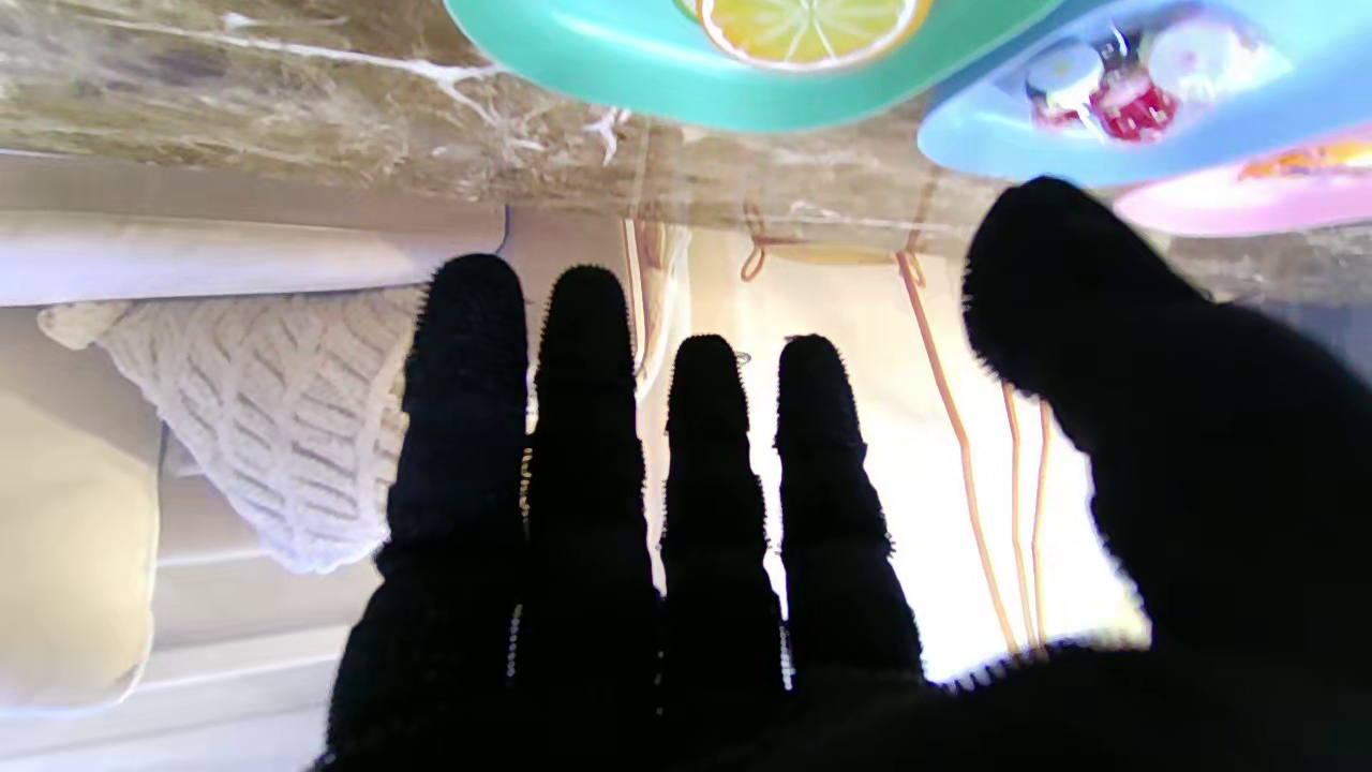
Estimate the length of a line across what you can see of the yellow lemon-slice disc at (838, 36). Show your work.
Physical size ~ 5.4 cm
Endpoints: (710, 36), (908, 36)
Apparent size = 908 - 710 = 198 px
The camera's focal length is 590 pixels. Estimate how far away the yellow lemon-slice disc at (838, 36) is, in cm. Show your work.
Depth = focal length * physical size / apparent size = 590 * 5.4 / 198 = 16.1 cm
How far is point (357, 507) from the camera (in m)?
0.321
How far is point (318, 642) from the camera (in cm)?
30.4
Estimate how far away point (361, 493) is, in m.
0.323
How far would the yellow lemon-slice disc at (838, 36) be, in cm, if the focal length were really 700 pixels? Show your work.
Depth = focal length * physical size / apparent size = 700 * 5.4 / 198 = 19.1 cm
